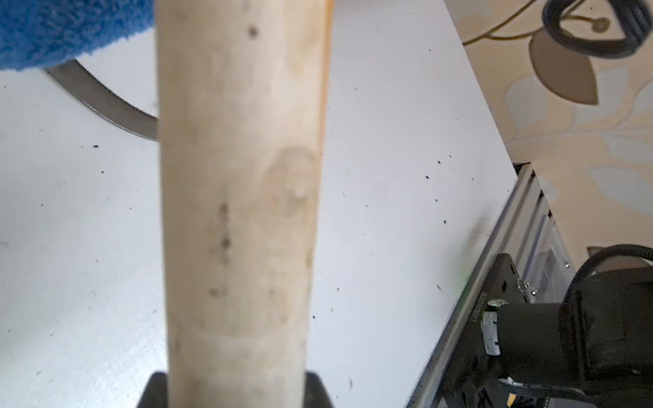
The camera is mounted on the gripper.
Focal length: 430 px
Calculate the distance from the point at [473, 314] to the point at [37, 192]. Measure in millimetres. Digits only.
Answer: 379
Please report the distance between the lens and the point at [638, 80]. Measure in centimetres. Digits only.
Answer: 58
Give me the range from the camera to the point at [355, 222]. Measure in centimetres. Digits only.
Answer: 33
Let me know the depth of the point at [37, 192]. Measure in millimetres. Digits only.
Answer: 157
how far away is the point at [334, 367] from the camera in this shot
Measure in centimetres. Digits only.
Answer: 28
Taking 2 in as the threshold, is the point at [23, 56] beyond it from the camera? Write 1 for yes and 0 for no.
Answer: 1
